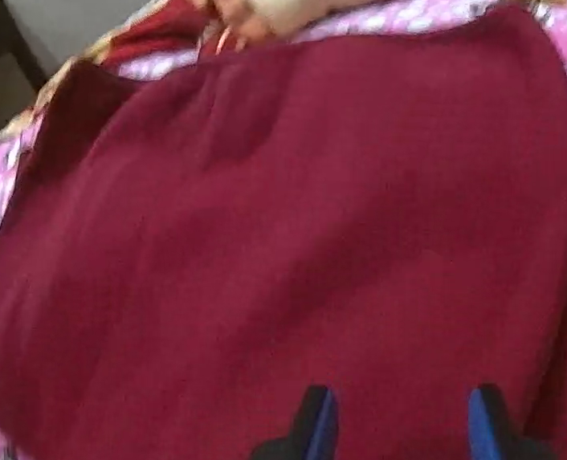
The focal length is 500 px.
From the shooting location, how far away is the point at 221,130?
26.5 centimetres

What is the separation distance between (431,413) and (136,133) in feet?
0.813

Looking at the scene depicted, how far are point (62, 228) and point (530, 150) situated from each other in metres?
0.260

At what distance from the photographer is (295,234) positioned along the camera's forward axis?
0.198 meters

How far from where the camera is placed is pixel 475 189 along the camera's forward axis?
16.9cm

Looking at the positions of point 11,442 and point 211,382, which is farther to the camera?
point 11,442

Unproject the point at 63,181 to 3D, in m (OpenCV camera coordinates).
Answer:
(-0.160, -0.036, 0.329)

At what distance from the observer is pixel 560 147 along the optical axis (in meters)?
0.160

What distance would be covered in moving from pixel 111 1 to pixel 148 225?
1.487 meters

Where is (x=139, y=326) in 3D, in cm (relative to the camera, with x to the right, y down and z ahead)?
(-6.9, 4.3, 22.3)

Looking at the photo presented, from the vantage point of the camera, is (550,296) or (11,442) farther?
(11,442)

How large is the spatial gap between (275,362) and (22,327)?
6.93 inches

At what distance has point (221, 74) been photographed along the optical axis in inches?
10.91

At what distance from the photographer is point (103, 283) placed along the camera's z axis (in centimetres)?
24.4

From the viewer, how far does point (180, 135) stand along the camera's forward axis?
11.16 inches

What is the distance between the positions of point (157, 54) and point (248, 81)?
0.622ft

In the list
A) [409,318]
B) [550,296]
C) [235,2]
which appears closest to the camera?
[550,296]

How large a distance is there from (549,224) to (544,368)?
0.051 m

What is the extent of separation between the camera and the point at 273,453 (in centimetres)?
8.9

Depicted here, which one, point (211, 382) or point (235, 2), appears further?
point (235, 2)

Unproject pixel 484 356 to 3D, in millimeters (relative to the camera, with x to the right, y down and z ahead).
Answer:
(60, 38, 137)

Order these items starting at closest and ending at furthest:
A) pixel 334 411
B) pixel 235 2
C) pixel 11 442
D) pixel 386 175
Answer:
pixel 334 411
pixel 386 175
pixel 11 442
pixel 235 2

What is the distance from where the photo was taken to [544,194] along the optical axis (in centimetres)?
15.5
